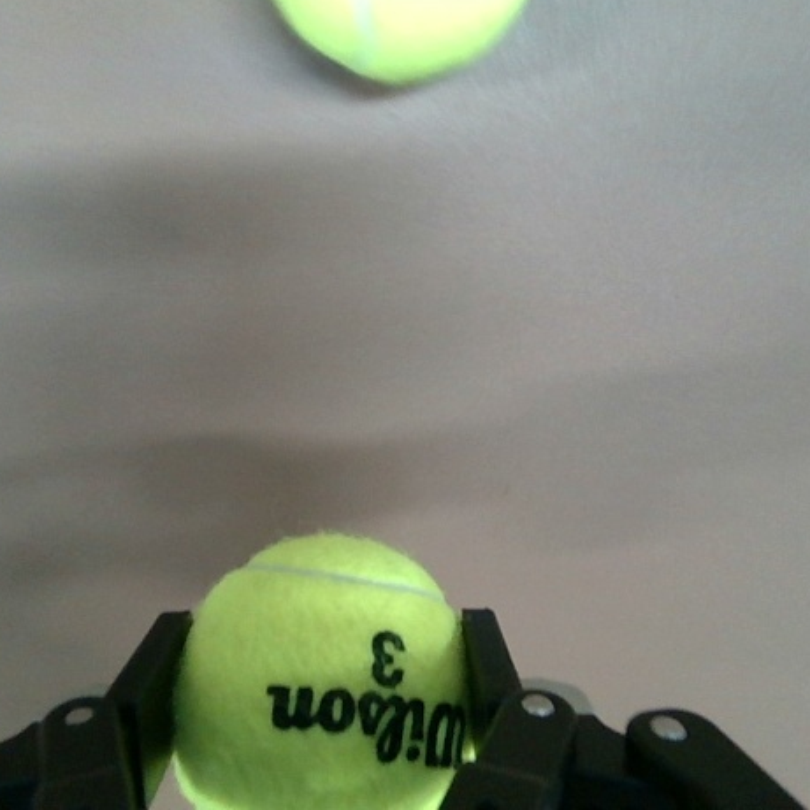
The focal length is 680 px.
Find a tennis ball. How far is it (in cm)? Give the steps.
Position in the image: (318, 700)
Edges: (180, 672), (464, 672)
Span in the image = 464 - 180 = 284 px
Real span ≈ 5.5 cm
Depth = focal length · real span / span in the image = 680 · 5.5 / 284 = 13.2 cm
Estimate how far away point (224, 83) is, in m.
0.205
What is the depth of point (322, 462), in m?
0.253
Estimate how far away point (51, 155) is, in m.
0.210
